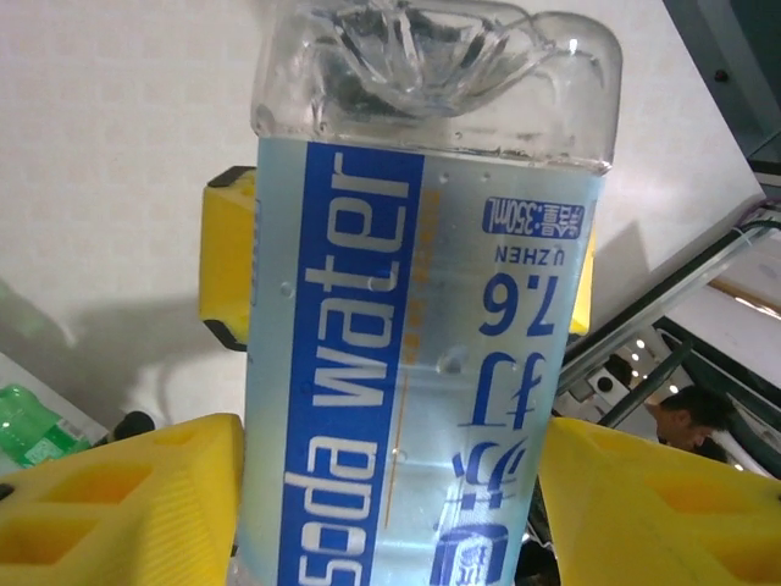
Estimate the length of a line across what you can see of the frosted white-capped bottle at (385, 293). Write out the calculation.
True size: about 5.0 cm
Endpoints: (254, 289), (574, 299)
Apparent size = sqrt((574 - 254)^2 + (299 - 289)^2) = 320 px
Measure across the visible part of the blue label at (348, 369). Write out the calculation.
True size: about 1.6 cm
Endpoints: (291, 363), (396, 375)
Apparent size = sqrt((396 - 291)^2 + (375 - 363)^2) = 106 px
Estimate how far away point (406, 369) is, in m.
0.070
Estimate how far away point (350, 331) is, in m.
0.070
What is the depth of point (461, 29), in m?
0.062
